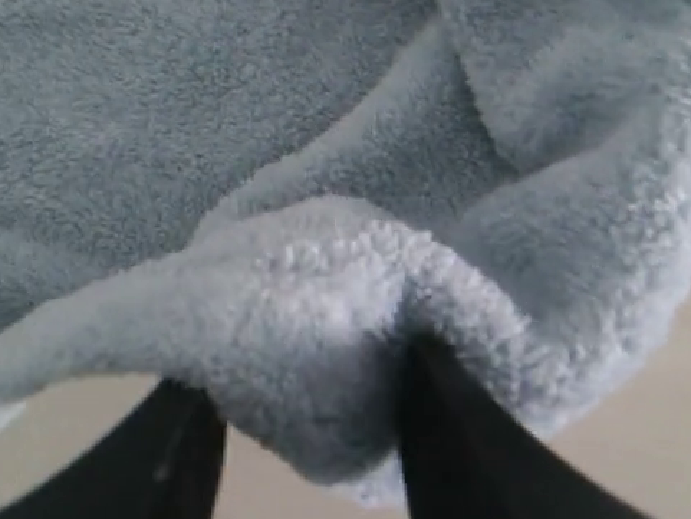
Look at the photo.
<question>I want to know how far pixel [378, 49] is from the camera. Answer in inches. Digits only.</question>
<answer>8</answer>
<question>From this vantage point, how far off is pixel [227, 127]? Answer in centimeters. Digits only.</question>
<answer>21</answer>
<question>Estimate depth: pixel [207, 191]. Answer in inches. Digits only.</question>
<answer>8</answer>
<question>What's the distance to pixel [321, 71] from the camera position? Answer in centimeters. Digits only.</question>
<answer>21</answer>
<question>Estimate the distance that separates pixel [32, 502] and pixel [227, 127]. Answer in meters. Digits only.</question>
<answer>0.15</answer>
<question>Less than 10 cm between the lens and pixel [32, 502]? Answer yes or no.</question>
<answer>Yes.</answer>
